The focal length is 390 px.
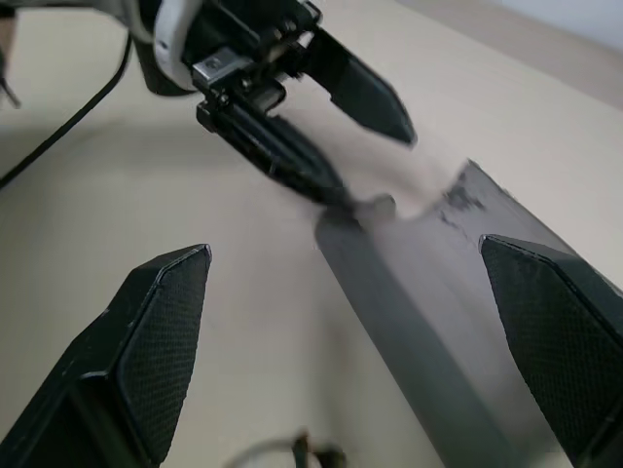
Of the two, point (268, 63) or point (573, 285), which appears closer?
point (573, 285)

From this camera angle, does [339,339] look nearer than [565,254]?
No

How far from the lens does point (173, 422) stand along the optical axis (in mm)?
74

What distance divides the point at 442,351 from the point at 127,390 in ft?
0.570

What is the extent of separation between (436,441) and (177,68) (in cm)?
20.4

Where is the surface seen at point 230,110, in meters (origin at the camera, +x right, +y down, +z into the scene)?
(-0.033, -0.054, 0.167)

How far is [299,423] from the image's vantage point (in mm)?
171

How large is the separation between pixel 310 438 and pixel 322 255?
10.6 centimetres

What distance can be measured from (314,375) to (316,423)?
0.022m

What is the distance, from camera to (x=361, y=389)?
0.183 m

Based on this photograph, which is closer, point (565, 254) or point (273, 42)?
point (565, 254)

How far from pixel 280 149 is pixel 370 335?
0.108m

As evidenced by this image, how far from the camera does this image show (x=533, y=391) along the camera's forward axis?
7.7 cm

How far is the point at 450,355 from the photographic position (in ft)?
0.643

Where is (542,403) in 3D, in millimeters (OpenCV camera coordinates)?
(47, 33, 75)

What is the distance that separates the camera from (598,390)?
2.39 inches

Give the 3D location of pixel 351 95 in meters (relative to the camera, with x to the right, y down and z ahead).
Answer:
(0.025, -0.075, 0.208)

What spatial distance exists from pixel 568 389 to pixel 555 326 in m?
0.011

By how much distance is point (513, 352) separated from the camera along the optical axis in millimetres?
86

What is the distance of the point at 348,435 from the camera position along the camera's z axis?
168 mm

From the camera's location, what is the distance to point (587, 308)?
6.3 centimetres

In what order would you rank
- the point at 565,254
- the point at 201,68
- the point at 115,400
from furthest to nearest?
the point at 201,68 → the point at 565,254 → the point at 115,400

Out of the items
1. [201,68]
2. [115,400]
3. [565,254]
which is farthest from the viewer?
[201,68]
